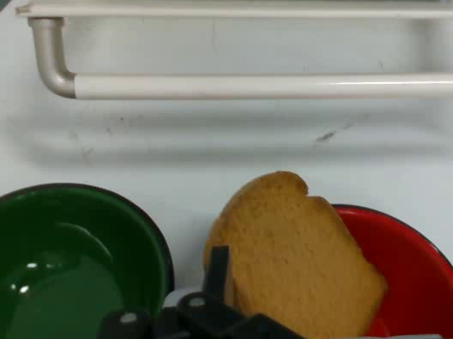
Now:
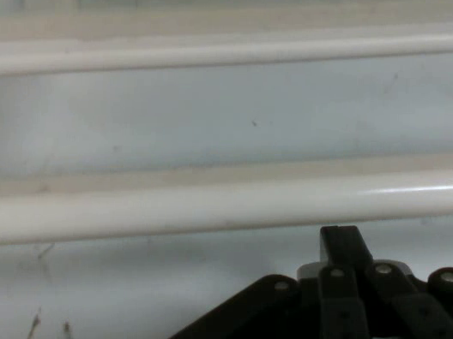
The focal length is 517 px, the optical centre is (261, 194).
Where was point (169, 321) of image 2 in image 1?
[164, 193]
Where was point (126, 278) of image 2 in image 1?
[138, 171]
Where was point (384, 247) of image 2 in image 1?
[291, 161]
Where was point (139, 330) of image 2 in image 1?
[146, 197]
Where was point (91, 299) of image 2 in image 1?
[117, 180]
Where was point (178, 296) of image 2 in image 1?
[169, 181]
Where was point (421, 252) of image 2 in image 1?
[312, 164]
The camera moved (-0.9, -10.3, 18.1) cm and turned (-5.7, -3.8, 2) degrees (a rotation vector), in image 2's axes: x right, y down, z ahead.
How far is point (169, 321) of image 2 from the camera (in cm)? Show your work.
In image 1: (164, 193)
Lens distortion: small
Without the rotation = (164, 193) rotated by (5.7, 3.8, -2) degrees = (198, 144)
Shift in y = 144 − 321 = -177 px
Pixels from centre = 144 − 194 = -50 px
Depth = (focal length × move down − pixels from centre × move ahead) / shift = (517 × (-10.3) − (-50) × 18.1) / (-177) = (-5325.1 − (-905)) / (-177) = -4420.1 / (-177) = 25.0 cm
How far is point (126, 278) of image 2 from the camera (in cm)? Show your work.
In image 1: (138, 171)
Lens distortion: small
Without the rotation = (138, 171) rotated by (5.7, 3.8, -2) degrees = (171, 123)
Shift in y = 123 − 278 = -155 px
Pixels from centre = 123 − 194 = -71 px
Depth = (focal length × move down − pixels from centre × move ahead) / shift = (517 × (-10.3) − (-71) × 18.1) / (-155) = (-5325.1 − (-1285.1)) / (-155) = -4040 / (-155) = 26.1 cm
